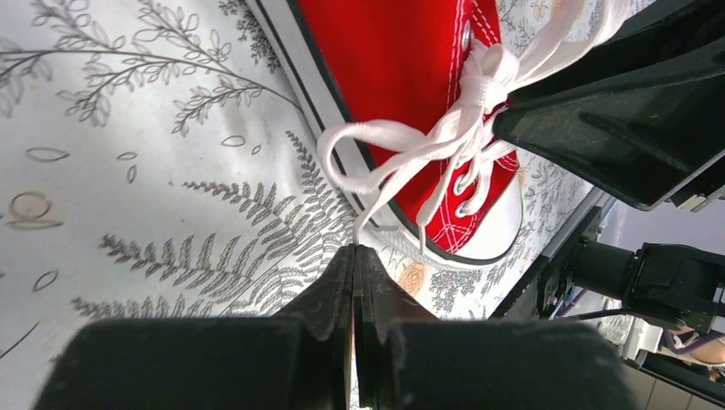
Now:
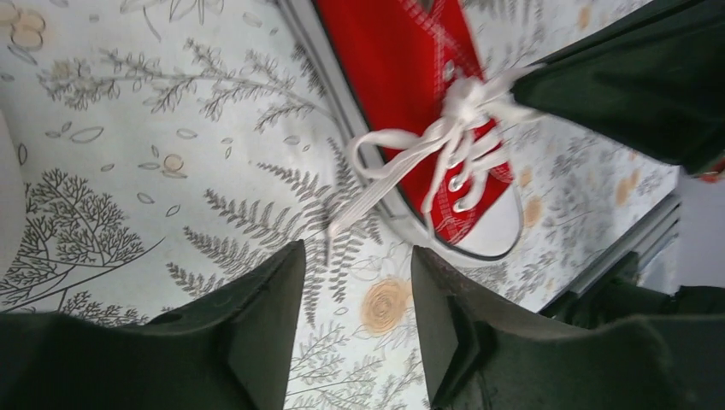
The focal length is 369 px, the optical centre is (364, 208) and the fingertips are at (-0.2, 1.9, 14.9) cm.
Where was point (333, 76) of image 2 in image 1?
[291, 44]
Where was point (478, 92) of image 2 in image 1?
[510, 67]
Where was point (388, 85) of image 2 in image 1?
[380, 58]
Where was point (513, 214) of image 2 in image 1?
[516, 207]
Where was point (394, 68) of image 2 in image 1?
[391, 32]
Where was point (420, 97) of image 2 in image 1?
[427, 77]
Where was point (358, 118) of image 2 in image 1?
[332, 103]
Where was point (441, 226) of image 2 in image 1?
[439, 236]
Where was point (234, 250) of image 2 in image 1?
[163, 311]
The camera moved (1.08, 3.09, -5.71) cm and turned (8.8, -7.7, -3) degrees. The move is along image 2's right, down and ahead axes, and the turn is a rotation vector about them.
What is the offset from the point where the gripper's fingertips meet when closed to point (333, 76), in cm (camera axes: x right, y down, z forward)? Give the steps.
In image 1: (291, 44)
Lens distortion: small
Without the rotation = (291, 44) rotated by (-8.8, 7.7, 3) degrees = (351, 108)
Shift in y = 108 - 76 = 32 px
Pixels from centre = 108 - 208 = -100 px
Depth = (focal length × move down - pixels from centre × move ahead) / shift = (369 × 3.09 - (-100) × (-5.71)) / 32 = (1140.21 - 571) / 32 = 569.21 / 32 = 17.8 cm
Right of the camera = (x - centre x) × depth / focal length = (333 - 364) × 17.8 / 369 = -1.5 cm
Down from the camera = (y - centre y) × depth / focal length = (76 - 208) × 17.8 / 369 = -6.4 cm
From the fingertips = (right, down, depth) - fingertips = (-1.5, -6.4, 17.8) - (-0.2, 1.9, 14.9) = (-1.3, -8.3, 2.9) cm
Between the fingers? no
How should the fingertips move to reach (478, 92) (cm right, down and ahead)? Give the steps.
In image 1: (510, 67)
Lens distortion: small
Without the rotation = (510, 67) rotated by (-8.8, 7.7, 3) degrees = (569, 131)
Shift in x = 569 - 478 = 91 px
Pixels from centre = 569 - 364 = 205 px
Depth = (focal length × move right - pixels from centre × move ahead) / shift = (369 × 1.08 - 205 × (-5.71)) / 91 = (398.52 - (-1170.55)) / 91 = 1569.07 / 91 = 17.2 cm
Right of the camera = (x - centre x) × depth / focal length = (478 - 364) × 17.2 / 369 = 5.3 cm
Down from the camera = (y - centre y) × depth / focal length = (92 - 208) × 17.2 / 369 = -5.4 cm
From the fingertips = (right, down, depth) - fingertips = (5.3, -5.4, 17.2) - (-0.2, 1.9, 14.9) = (5.5, -7.3, 2.3) cm
Between the fingers? no
